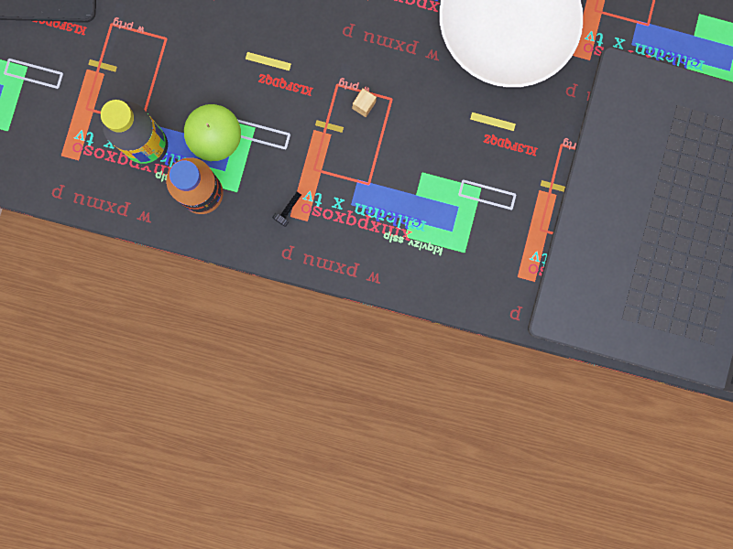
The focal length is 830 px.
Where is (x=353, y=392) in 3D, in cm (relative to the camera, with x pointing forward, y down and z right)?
(171.7, 24.4, -2.7)

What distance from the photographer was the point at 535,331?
96.1cm

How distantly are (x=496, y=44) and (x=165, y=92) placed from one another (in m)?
0.395

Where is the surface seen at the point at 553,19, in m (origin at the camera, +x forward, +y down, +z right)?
(0.987, -0.302, 0.221)

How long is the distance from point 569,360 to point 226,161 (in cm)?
100.8

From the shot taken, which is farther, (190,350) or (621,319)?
(190,350)

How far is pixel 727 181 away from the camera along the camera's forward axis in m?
0.980

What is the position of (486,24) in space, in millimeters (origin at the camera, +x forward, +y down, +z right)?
(994, -299, 144)

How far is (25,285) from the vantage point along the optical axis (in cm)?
171.1

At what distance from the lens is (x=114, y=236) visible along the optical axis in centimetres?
96.7

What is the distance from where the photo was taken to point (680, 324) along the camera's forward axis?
3.171 feet

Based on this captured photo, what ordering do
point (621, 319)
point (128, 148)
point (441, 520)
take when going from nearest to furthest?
point (128, 148) → point (621, 319) → point (441, 520)

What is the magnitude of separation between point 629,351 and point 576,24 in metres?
0.383

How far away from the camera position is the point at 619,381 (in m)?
1.736

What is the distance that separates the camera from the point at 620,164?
3.212 feet

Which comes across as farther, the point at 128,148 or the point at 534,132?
the point at 534,132

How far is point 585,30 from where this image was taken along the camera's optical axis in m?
1.002

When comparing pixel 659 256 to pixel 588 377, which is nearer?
pixel 659 256

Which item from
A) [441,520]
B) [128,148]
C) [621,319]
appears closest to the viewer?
[128,148]

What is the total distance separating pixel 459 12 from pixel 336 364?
0.904m

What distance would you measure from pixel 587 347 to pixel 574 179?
7.70 inches

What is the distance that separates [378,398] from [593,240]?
837 mm

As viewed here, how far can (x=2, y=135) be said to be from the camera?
38.19 inches
